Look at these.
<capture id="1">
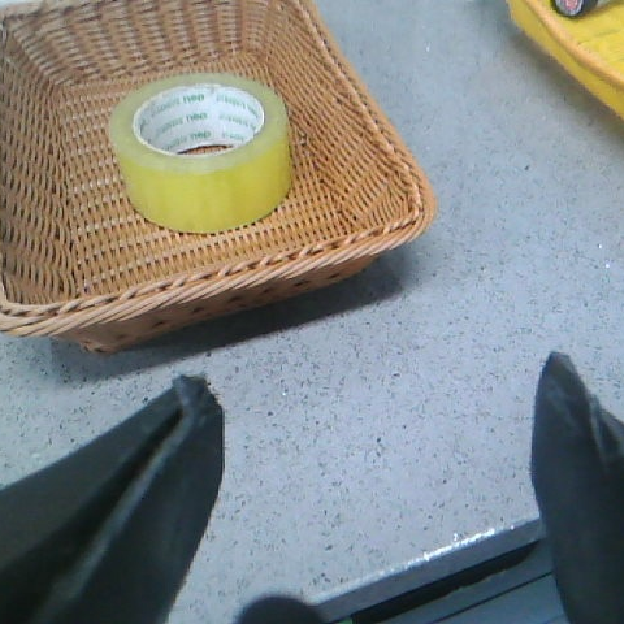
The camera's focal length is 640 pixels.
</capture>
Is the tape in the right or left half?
left
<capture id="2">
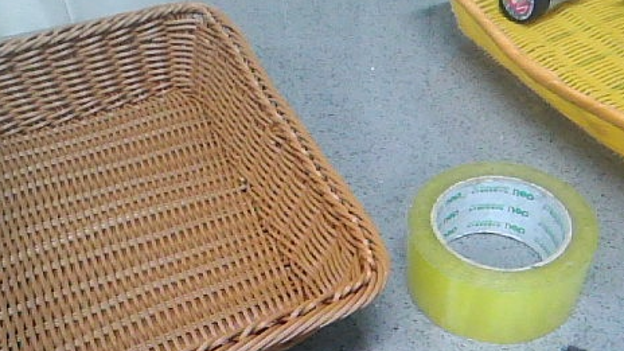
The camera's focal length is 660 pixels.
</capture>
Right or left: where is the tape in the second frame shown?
right
